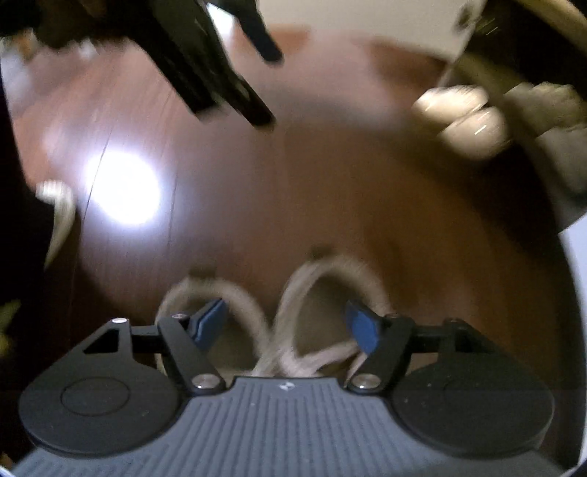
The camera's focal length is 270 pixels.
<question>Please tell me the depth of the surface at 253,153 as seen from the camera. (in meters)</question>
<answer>0.322 m</answer>
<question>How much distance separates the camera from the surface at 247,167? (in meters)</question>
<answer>0.313 m</answer>
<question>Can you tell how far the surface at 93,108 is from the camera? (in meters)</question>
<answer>0.349 m</answer>
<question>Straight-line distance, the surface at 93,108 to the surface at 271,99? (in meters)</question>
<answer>0.329 m</answer>
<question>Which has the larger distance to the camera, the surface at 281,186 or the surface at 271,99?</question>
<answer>the surface at 271,99</answer>
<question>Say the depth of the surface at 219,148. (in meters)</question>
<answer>0.322 m</answer>
